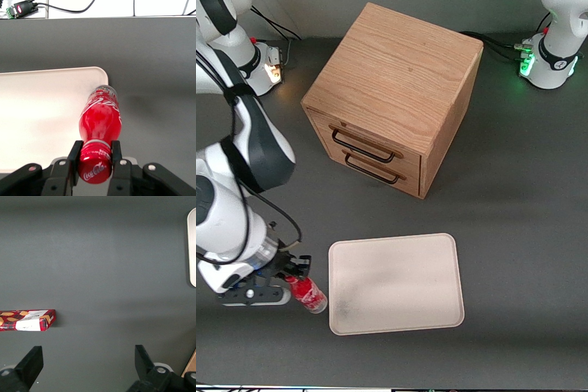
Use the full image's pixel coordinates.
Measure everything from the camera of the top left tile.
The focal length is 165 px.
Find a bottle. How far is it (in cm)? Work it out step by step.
Position in the image: (99, 123)
Edge pixels: (80, 134), (119, 134)
Span in the image = 119 - 80 = 39 px
True span ≈ 4.2 cm
Depth = focal length * true span / span in the image = 165 * 4.2 / 39 = 17.8 cm
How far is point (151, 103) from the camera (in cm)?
41.2
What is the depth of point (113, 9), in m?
0.431
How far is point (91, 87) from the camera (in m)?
0.424
